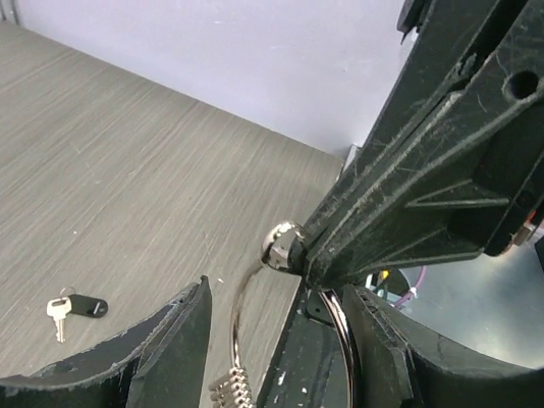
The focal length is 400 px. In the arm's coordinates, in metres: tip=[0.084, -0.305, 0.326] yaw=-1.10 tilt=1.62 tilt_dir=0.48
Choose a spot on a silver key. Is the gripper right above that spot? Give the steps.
Silver key: at (59, 306)
Where the gripper would land: (279, 296)
Gap right in the image ≈ -0.180 m
Gap up in the image ≈ 0.160 m, ignoring height (the point only appears below the landing spot because of the viewpoint)
Image right, in the arm's axes = (cos(yaw), sin(yaw)) = (cos(-1.10), sin(-1.10)) = (0.454, -0.891)
Image up, in the arm's axes = (-sin(yaw), cos(yaw)) = (0.891, 0.454)
Move = gap right * image right + gap up * image up = -0.180 * (0.454, -0.891) + 0.160 * (0.891, 0.454) = (0.061, 0.233) m
Target = tip + move = (0.084, -0.305) + (0.061, 0.233) = (0.145, -0.072) m
Length of the move = sqrt(0.061^2 + 0.233^2) = 0.241 m
Lined up (within 0.02 m)? 0.241 >= 0.02, so no
